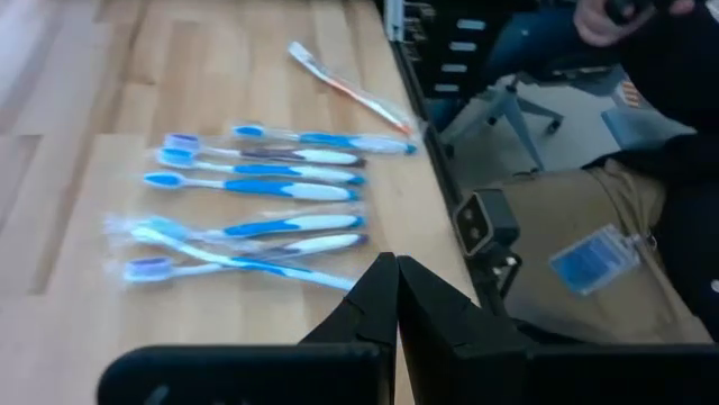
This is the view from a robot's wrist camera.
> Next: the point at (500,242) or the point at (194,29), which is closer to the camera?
the point at (500,242)
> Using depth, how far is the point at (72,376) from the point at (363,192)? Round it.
25 centimeters
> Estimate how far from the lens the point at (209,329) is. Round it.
26 centimeters
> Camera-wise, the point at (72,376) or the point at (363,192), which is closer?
the point at (72,376)
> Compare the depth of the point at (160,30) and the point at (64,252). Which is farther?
the point at (160,30)
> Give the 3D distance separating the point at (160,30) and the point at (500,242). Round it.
44 centimeters
